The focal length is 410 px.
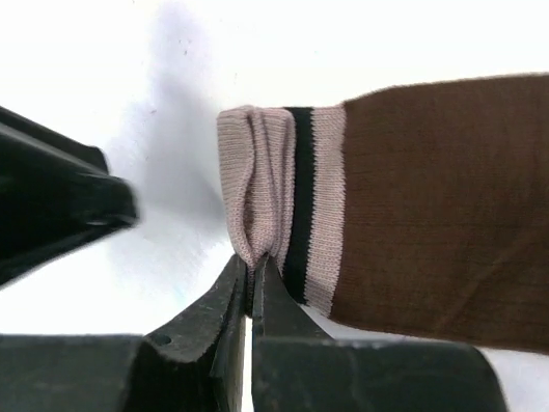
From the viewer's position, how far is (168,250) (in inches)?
7.00

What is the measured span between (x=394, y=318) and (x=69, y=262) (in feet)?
0.535

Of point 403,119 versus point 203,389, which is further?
point 403,119

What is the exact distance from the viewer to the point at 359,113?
13.1cm

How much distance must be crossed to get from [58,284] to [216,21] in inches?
6.15

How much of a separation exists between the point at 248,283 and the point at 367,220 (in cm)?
4.3

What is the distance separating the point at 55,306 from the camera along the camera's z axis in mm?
216

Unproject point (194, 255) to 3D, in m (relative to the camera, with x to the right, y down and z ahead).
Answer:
(-0.034, 0.021, 0.172)

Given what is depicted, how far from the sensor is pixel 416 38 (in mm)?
126

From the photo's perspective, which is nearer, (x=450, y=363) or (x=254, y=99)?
(x=450, y=363)

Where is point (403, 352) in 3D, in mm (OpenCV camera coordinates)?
(10, 12, 33)

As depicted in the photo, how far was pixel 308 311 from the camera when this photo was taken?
14.5 cm

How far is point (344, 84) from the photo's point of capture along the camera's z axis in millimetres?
137

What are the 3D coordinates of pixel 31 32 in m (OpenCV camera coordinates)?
(-0.117, -0.084, 0.195)

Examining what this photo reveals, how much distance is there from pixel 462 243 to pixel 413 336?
3.5 centimetres

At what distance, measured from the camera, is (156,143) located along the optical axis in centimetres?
17.3

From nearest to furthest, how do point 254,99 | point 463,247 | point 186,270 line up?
point 463,247, point 254,99, point 186,270

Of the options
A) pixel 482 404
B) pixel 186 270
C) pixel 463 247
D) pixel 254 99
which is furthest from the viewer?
pixel 186 270

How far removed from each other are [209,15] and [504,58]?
102 millimetres

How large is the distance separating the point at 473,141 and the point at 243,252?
7.8cm

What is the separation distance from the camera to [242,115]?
13.7 centimetres

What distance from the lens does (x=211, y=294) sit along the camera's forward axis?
10.3cm

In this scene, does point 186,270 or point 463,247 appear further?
point 186,270
